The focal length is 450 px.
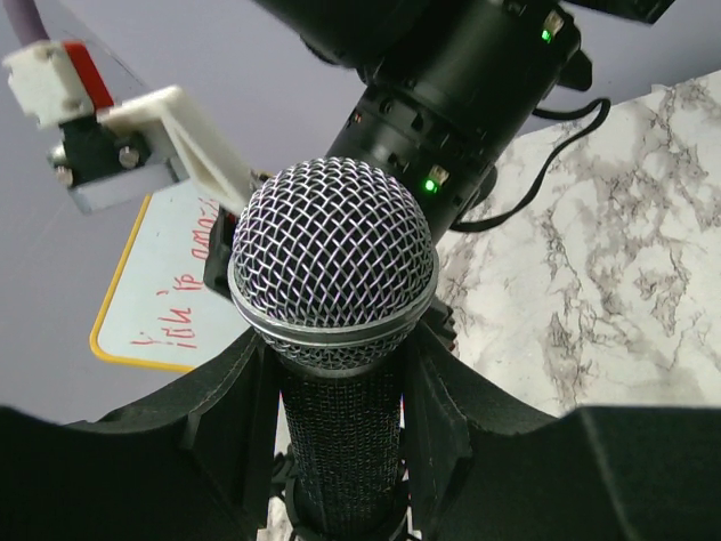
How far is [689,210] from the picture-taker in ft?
1.437

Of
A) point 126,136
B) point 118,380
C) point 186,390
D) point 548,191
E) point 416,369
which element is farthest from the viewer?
point 118,380

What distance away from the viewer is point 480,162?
0.155 meters

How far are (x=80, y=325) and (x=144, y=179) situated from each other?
1.715ft

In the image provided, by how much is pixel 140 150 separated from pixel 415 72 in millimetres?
90

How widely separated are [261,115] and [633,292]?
0.581 m

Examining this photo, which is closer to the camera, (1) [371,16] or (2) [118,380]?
(1) [371,16]

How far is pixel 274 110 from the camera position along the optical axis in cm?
70.5

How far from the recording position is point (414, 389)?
11.8cm

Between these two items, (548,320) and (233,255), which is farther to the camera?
(548,320)

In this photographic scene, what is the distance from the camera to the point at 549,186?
55.1 cm

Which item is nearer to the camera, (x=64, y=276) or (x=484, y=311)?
(x=484, y=311)

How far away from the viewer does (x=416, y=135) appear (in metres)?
0.149

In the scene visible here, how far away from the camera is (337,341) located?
9.7cm

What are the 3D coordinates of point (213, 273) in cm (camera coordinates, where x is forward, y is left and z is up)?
(15.6, 5.1, -0.1)

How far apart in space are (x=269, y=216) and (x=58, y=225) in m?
0.594

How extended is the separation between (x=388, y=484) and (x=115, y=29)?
2.426 feet

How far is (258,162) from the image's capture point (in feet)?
2.636

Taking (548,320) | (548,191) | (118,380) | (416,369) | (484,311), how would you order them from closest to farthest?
(416,369) → (548,320) → (484,311) → (548,191) → (118,380)

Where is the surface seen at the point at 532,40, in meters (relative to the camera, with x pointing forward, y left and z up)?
(0.139, -0.054, 0.072)

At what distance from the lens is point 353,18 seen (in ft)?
0.404

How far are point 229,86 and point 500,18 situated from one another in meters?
0.635

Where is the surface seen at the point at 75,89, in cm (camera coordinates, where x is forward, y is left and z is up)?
(12.0, 7.7, 4.9)
